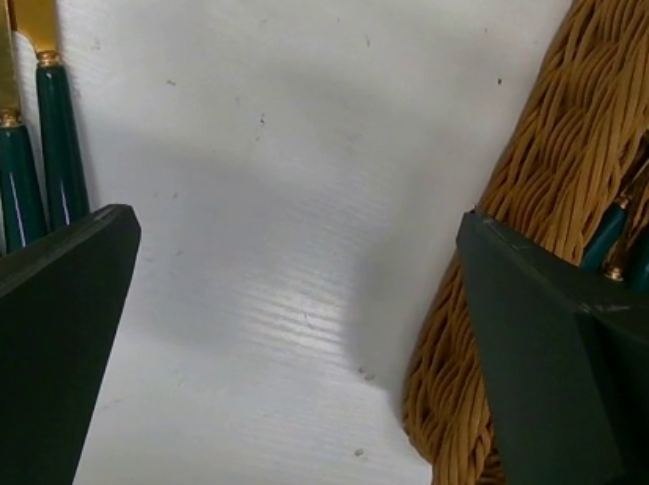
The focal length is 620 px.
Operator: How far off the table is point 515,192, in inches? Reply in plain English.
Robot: Its height is 0.7in.
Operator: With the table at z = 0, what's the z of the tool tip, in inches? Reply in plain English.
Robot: The tips are 3.2in up.
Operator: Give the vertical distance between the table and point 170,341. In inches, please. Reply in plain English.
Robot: It's 0.0in up.
